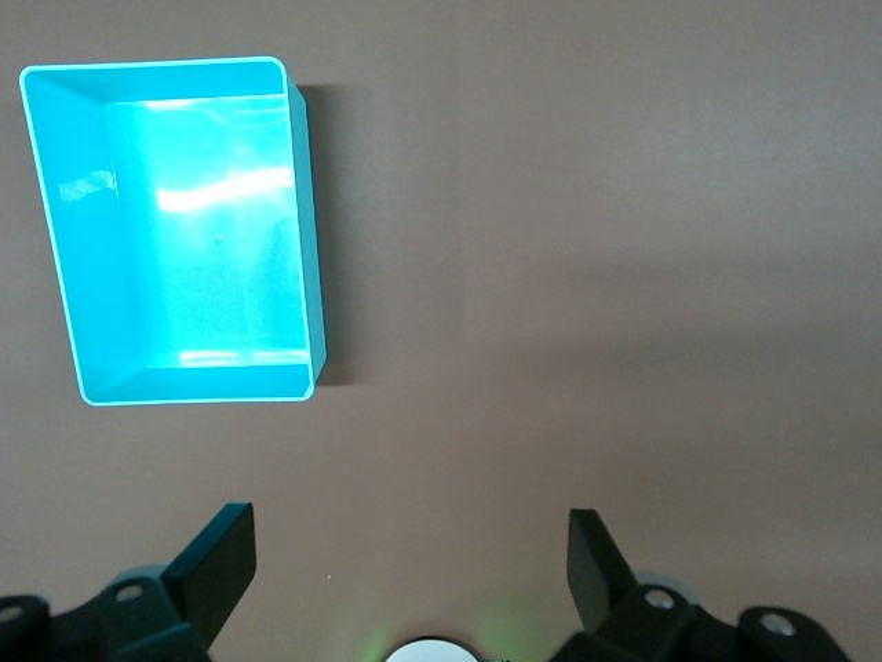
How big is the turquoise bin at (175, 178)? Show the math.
True size ≈ 32.3 cm
Opposite edges: (160, 62), (188, 402)
Size in pixels = sqrt((188 - 160)^2 + (402 - 62)^2) = 341 px
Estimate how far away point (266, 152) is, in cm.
58.1
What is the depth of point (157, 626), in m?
0.096
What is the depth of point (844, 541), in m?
0.682
